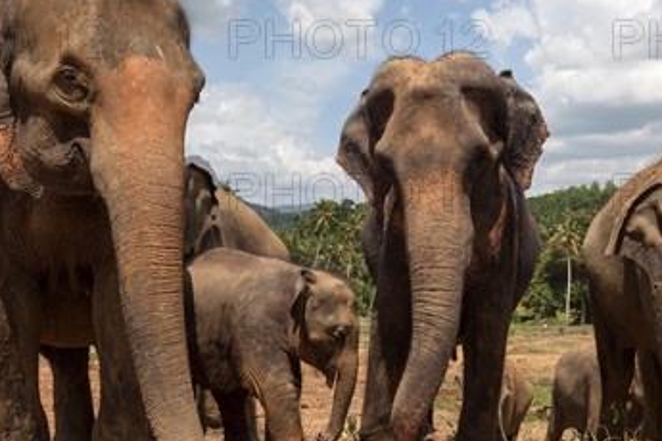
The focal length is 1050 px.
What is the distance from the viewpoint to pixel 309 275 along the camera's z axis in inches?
364

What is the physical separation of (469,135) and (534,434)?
44.2 ft

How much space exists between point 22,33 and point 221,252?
4.07 meters

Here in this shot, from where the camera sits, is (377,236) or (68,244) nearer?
(68,244)

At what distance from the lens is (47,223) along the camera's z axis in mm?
6493

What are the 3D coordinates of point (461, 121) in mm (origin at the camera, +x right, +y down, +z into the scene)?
(829, -628, 6659)

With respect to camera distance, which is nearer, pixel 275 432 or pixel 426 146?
pixel 426 146

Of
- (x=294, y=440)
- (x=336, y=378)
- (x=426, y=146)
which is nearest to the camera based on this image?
(x=426, y=146)

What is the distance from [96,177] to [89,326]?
2520 millimetres

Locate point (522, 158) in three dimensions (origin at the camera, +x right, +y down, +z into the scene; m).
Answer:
(1.41, -0.46, 7.65)

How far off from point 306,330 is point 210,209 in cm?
336

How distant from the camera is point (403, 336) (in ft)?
25.0

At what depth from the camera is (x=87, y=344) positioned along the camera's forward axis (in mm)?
8117

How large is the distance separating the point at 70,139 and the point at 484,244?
2995 mm

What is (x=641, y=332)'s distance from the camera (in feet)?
28.7

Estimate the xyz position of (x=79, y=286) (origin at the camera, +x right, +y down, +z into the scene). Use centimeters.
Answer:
(-161, 43, 692)

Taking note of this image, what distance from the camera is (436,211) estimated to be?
20.9 ft

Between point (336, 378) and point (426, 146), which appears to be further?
point (336, 378)

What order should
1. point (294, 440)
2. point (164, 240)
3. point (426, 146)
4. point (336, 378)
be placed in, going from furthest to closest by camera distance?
point (336, 378)
point (294, 440)
point (426, 146)
point (164, 240)

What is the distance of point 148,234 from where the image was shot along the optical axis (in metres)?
5.17

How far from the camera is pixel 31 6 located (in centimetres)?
599

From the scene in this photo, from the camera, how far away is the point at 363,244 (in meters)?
9.23

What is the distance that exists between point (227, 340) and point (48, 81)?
376 cm
